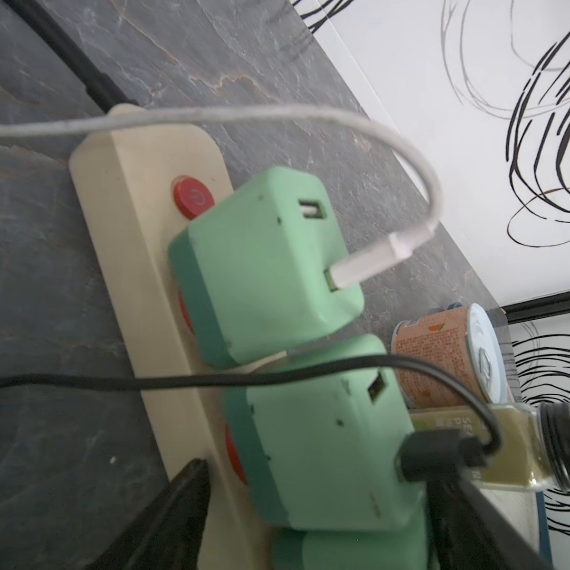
From the camera's view, which side of the green charger near [310, 444] should I push, left or right, to slide it toward the black plug near [438, 453]? Answer: left
Turned a quarter turn counterclockwise, would the power strip near [132, 196] sit above the green charger near [310, 444] in the picture? Answer: no
Does nudging the black plug near [438, 453] toward the right edge of the picture mean closing in on the power strip near [132, 196] sideways? Answer: no
